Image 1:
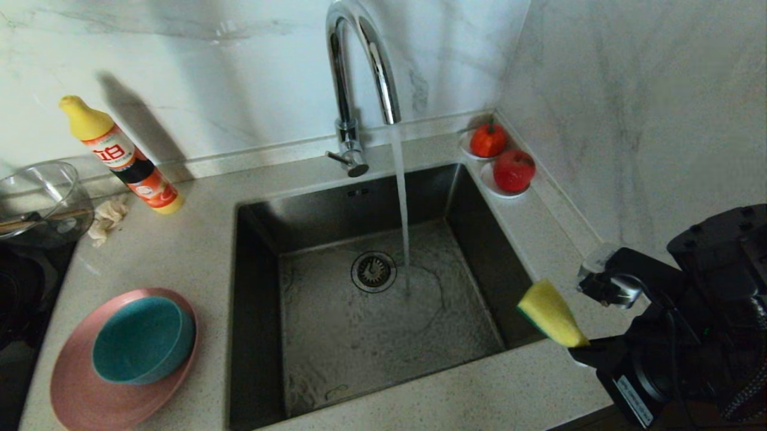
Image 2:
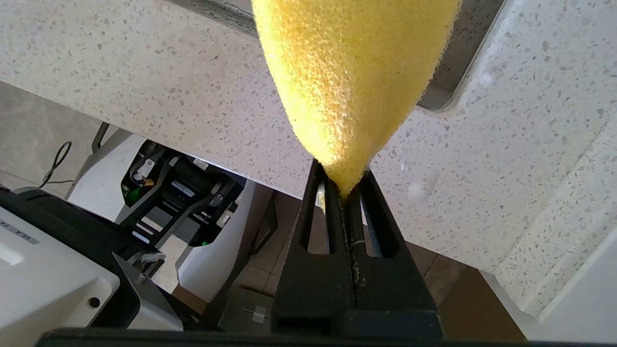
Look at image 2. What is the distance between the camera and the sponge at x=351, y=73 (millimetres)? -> 87 mm
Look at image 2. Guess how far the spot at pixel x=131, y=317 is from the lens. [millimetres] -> 303 mm
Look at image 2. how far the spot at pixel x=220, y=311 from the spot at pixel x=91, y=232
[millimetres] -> 854 mm
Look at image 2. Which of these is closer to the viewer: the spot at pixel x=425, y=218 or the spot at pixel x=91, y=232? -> The spot at pixel x=425, y=218
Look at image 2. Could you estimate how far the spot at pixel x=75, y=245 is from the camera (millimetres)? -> 337 mm
